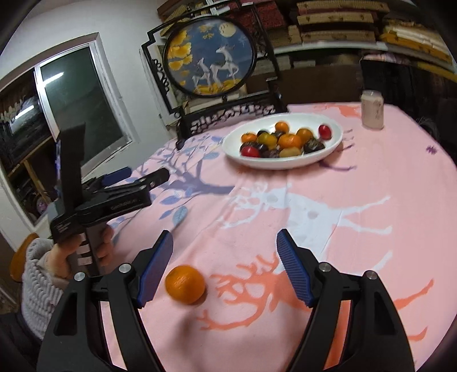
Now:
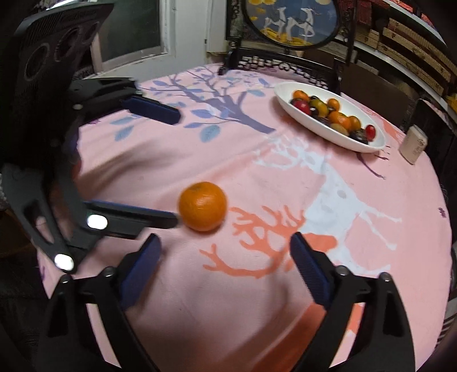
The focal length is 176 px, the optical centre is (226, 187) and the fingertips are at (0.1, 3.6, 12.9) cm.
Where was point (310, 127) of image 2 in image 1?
[263, 167]
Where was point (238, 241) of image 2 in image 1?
[223, 300]
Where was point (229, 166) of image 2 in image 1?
[200, 242]
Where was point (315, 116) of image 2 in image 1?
[265, 153]
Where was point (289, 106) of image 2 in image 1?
[237, 157]
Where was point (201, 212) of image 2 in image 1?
[180, 291]
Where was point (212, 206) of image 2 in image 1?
[187, 283]
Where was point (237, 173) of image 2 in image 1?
[208, 245]
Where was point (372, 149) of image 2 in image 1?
[331, 149]
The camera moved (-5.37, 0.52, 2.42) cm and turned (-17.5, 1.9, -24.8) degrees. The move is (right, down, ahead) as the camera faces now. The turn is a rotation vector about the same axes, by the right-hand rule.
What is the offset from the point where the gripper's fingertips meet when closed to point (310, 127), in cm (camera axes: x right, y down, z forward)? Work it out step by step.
Match in image 1: (263, 167)
Lens distortion: too large to triangulate
Depth by eye ~ 23.8 cm
Right of the camera ~ 12.9 cm
Down from the camera ~ -9.2 cm
From the fingertips = (right, down, depth) - fingertips = (12.9, -9.2, 23.8) - (0.1, 3.6, 12.9) = (12.8, -12.8, 10.9) cm
Would the fingertips close on that exact spot? no
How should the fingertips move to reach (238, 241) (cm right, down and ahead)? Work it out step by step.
Match in image 1: (223, 300)
Lens distortion: too large to triangulate
Depth by eye ~ 14.2 cm
Right of the camera = (x - centre x) * depth / focal length = (238 - 226) * 14.2 / 176 = 1.0 cm
Down from the camera = (y - centre y) * depth / focal length = (241 - 187) * 14.2 / 176 = 4.4 cm
From the fingertips = (right, down, depth) - fingertips = (1.0, 4.4, 14.2) - (0.1, 3.6, 12.9) = (0.9, 0.8, 1.3) cm
Would the fingertips close on that exact spot? maybe
